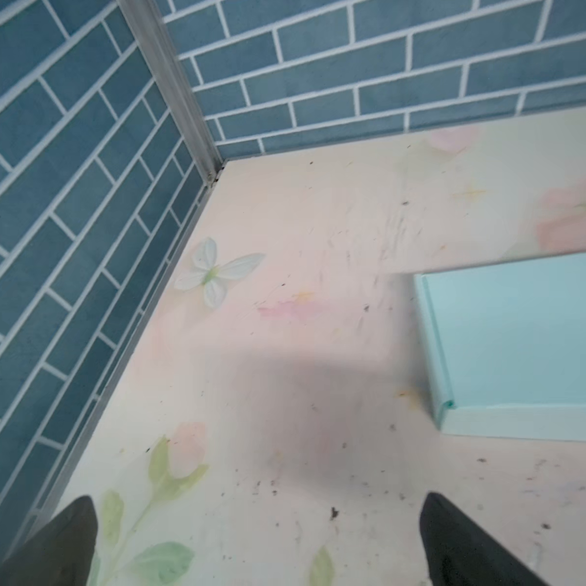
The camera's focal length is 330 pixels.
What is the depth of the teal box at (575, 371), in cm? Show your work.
Real size ≈ 11.6 cm
Opposite edges: (575, 254), (575, 440)
Size in the image = 440 - 254 = 186 px
Distance = focal length * real size / size in the image = 330 * 11.6 / 186 = 20.6 cm
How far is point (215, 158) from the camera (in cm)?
57.7
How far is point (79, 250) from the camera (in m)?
0.383
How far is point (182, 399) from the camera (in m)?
0.323
